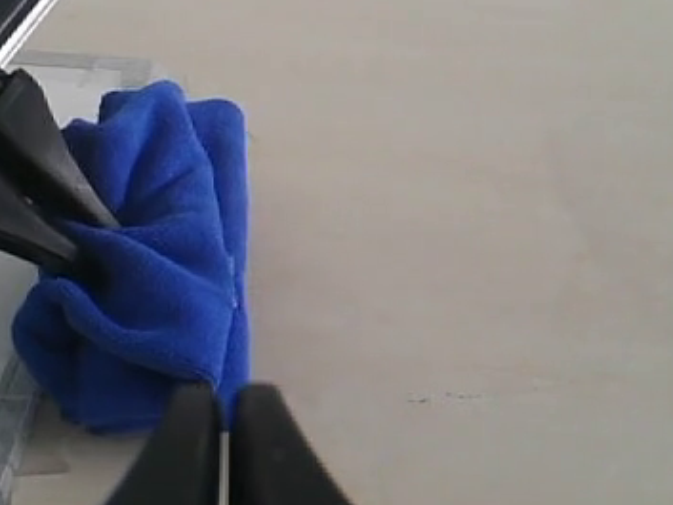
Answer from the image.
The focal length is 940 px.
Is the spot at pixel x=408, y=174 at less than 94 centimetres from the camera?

Yes.

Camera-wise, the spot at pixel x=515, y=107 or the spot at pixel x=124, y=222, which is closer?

The spot at pixel x=124, y=222.

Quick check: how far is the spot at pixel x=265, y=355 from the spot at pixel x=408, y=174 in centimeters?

Around 14.0 centimetres.

